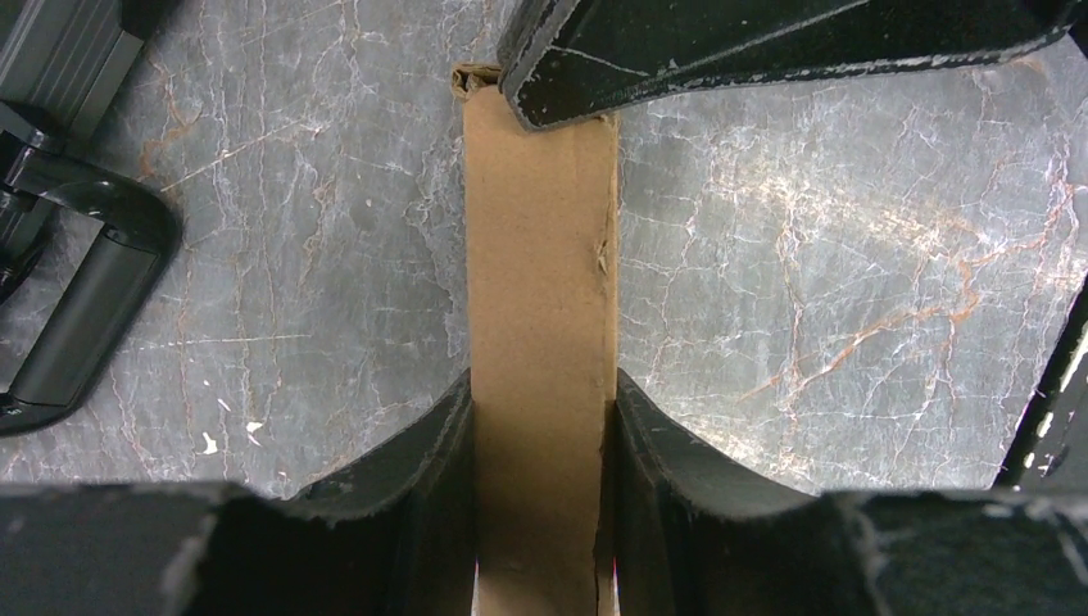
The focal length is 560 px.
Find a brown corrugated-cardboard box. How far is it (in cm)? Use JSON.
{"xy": [542, 186], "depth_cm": 10.5}
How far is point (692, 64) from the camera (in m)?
0.085
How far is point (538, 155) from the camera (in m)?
0.105
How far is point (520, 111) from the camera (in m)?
0.096
